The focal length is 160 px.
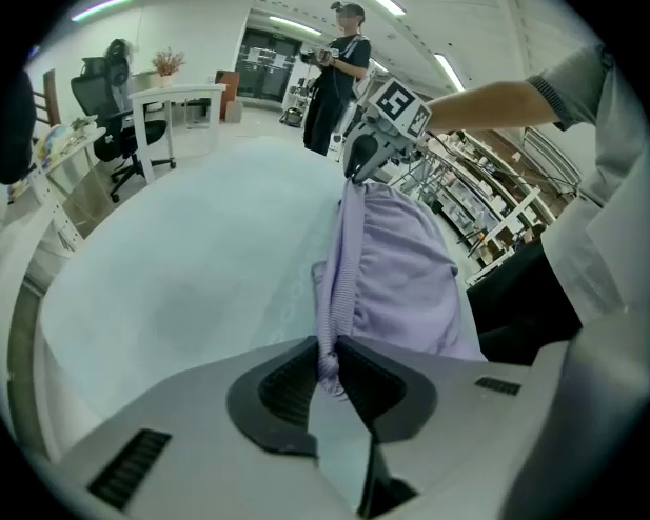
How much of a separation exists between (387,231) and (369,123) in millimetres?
212

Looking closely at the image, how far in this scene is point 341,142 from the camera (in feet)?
8.937

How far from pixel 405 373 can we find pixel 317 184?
317 millimetres

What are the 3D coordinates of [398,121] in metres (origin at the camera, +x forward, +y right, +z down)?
(0.187, 0.115, -0.217)

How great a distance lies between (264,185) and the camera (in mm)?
233

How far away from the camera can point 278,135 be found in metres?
2.352

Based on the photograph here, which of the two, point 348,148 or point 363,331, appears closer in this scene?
point 363,331

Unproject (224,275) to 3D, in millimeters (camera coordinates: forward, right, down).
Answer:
(131, -92, 14)

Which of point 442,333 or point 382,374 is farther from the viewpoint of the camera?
point 442,333

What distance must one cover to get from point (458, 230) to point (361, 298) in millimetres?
4147

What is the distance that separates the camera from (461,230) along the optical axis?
2.741m

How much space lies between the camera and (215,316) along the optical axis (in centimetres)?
10.8

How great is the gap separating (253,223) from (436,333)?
251mm

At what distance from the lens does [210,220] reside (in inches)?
6.21

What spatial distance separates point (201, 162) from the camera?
0.210 meters

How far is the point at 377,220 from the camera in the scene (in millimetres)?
244
